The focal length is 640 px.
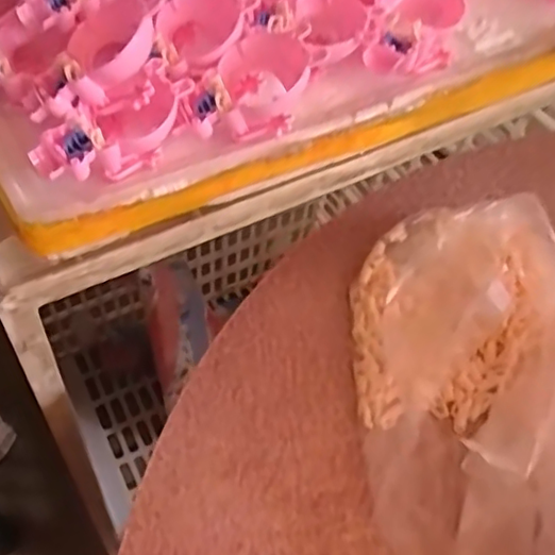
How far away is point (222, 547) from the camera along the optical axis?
397 millimetres

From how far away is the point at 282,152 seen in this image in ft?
1.340

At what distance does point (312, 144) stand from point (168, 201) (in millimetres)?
101

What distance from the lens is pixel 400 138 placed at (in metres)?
0.467

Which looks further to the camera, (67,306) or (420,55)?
(67,306)

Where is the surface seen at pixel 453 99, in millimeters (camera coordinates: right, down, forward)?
(118, -121, 466)

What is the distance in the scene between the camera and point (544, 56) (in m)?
0.491

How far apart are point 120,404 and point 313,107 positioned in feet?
2.971

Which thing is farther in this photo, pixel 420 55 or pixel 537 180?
pixel 537 180

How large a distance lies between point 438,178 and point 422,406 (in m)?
0.222

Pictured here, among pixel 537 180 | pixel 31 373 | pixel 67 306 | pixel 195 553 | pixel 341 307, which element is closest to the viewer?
pixel 195 553

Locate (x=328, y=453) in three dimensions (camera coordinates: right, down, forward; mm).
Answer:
(33, 120, 438)

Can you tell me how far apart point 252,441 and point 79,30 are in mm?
290

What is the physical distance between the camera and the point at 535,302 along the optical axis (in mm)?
475

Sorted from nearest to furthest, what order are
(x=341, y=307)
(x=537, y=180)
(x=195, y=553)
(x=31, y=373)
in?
(x=195, y=553)
(x=31, y=373)
(x=341, y=307)
(x=537, y=180)

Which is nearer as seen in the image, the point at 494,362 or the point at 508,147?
the point at 494,362

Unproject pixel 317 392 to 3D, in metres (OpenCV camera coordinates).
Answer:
(0.027, 0.083, 0.462)

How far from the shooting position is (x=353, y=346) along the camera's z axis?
48.0 centimetres

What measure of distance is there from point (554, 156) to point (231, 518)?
44.1 centimetres

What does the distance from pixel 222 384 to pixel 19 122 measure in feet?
0.750

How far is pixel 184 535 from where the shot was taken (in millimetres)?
397

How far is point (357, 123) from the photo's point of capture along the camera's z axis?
0.431 meters

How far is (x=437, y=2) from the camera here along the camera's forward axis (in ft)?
1.614
